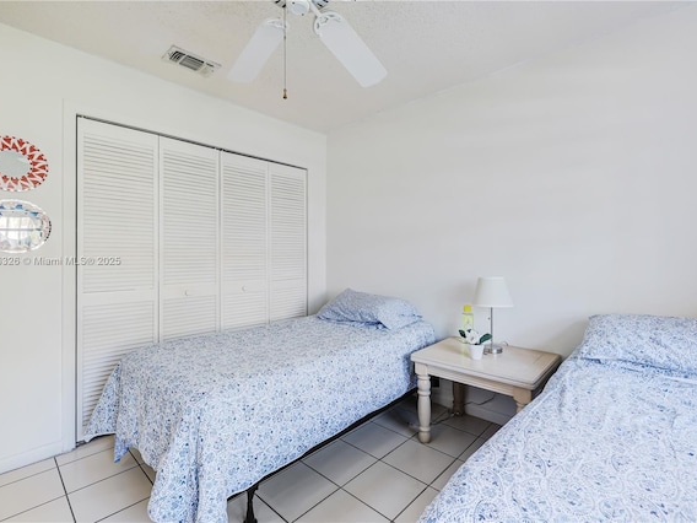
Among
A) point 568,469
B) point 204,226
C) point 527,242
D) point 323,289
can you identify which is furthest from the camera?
point 323,289

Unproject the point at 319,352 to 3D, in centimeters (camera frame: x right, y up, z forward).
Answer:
(-17, -54, 208)

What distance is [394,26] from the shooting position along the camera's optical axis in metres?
2.00

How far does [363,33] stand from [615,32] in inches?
59.3

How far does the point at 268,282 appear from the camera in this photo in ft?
10.8

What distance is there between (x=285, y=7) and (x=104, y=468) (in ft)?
8.84

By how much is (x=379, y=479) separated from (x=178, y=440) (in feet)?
3.76

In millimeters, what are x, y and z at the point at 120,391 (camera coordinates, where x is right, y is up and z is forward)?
(-1307, -744, 2035)

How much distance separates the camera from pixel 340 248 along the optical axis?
3.65 meters

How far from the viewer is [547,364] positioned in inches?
82.0

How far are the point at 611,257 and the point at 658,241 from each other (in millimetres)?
230

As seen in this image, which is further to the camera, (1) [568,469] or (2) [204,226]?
(2) [204,226]

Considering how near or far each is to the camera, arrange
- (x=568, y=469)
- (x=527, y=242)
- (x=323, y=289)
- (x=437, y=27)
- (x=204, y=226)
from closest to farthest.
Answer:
(x=568, y=469) < (x=437, y=27) < (x=527, y=242) < (x=204, y=226) < (x=323, y=289)

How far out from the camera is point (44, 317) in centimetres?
217

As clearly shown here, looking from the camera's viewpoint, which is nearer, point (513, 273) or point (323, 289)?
point (513, 273)

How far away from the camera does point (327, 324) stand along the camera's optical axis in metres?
2.89

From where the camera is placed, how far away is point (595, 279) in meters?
2.12

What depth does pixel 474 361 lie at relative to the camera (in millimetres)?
2192

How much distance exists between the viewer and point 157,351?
2090mm

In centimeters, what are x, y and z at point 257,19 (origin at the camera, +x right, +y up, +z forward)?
(-50, 134, 194)

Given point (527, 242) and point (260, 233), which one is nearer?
point (527, 242)

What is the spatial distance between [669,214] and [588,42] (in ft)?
3.81

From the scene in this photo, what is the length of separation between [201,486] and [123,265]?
5.55ft
